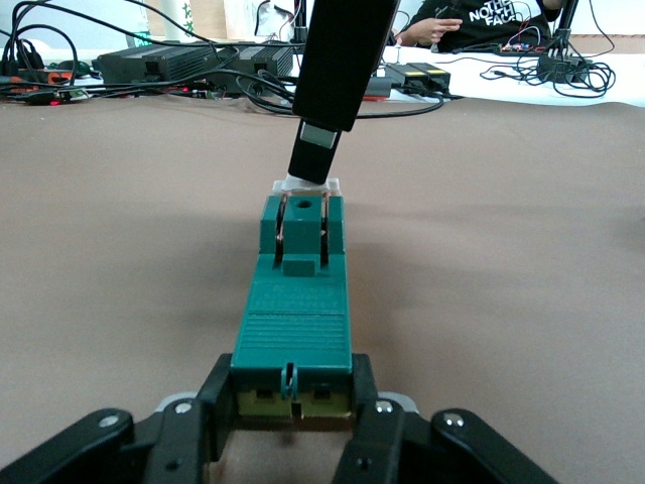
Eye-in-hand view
The estimated distance from the spot at (198, 169) to the load switch at (295, 328) is 10.2 inches.
The estimated distance from the spot at (130, 236) to the spot at (482, 99) is 21.7 inches.
The estimated distance from the spot at (321, 388) to the spot at (228, 185) is 9.3 inches.
The estimated distance from the spot at (252, 149) to the spot at (270, 392) is 12.3 inches.
Between the spot at (228, 185) and the load switch at (295, 328), the one more in the foreground is the load switch at (295, 328).
